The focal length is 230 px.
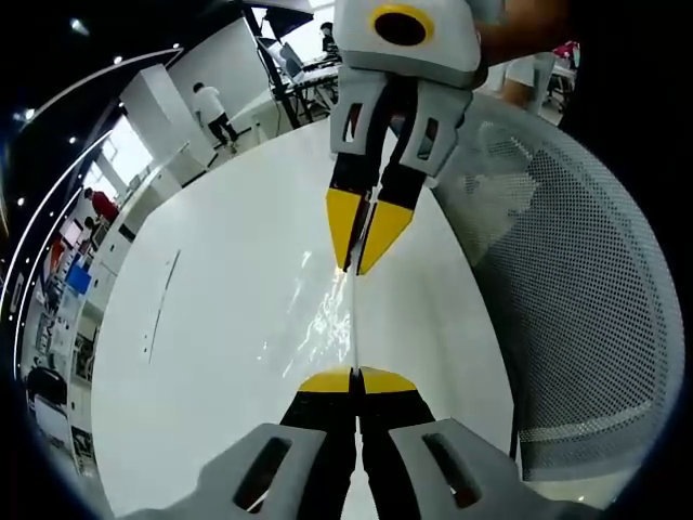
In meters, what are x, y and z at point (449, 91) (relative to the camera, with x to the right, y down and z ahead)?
(0.058, -0.100, 0.099)

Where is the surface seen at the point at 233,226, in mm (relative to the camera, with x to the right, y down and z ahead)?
(-253, -71, 438)

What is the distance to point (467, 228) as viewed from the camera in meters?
0.29

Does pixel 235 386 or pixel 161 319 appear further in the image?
pixel 161 319

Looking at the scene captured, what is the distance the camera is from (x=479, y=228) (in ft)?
0.88

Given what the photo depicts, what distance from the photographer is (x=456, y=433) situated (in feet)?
0.15

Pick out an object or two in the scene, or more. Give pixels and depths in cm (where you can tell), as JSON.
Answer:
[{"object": "grey mesh chair", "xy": [574, 303]}, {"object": "clear plastic zip bag", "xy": [325, 314]}, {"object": "white bench", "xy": [217, 325], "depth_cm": 30.0}]

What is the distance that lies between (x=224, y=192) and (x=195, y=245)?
19.7 cm

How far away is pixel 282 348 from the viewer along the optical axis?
0.25m

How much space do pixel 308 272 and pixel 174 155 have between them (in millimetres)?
3919

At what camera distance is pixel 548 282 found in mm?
168

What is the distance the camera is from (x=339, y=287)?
0.922ft

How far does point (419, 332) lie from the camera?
0.729ft

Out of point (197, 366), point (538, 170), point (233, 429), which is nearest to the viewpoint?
point (538, 170)

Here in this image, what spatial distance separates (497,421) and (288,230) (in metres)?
0.39

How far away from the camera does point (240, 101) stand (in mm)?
3325

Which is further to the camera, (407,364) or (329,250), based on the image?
(329,250)

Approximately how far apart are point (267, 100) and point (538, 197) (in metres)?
2.33
